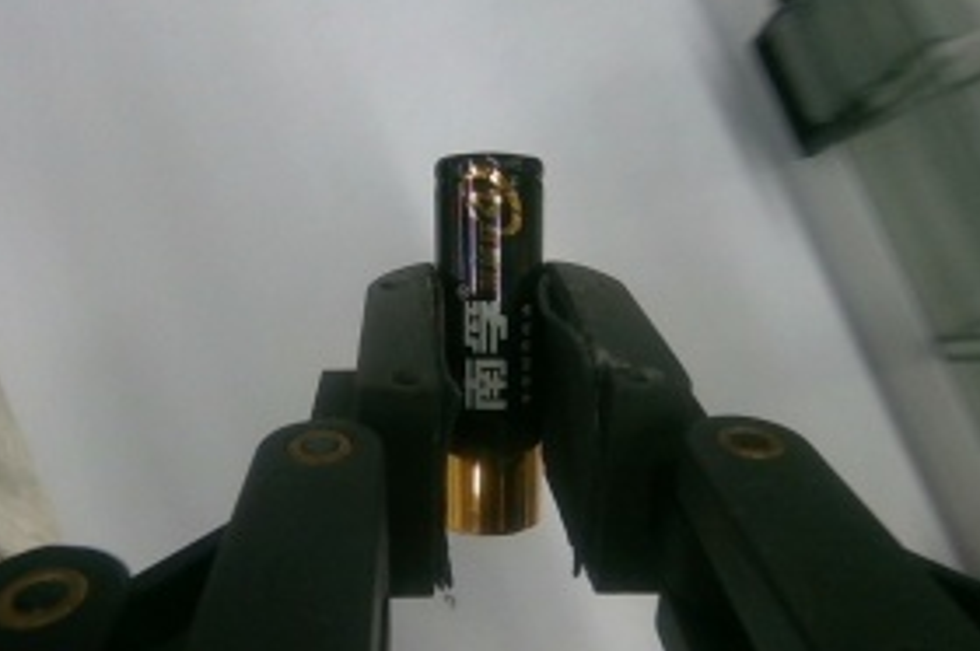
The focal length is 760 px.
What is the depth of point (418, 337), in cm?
8.7
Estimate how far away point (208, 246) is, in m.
0.171
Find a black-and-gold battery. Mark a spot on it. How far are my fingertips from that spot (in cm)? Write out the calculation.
Where the fingertips would meet: at (493, 390), depth ~ 11.2 cm
Black-and-gold battery: at (488, 183), depth ~ 9.6 cm
Forward = object depth - fingertip depth = 9.6 - 11.2 = -1.6 cm
Right of the fingertips ~ -0.2 cm
Down from the fingertips ~ -2.7 cm
Distance = sqrt(forward**2 + right**2 + down**2) = sqrt((-1.6)**2 + (-0.2)**2 + (-2.7)**2) = 3.1 cm
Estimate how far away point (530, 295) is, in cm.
9.8
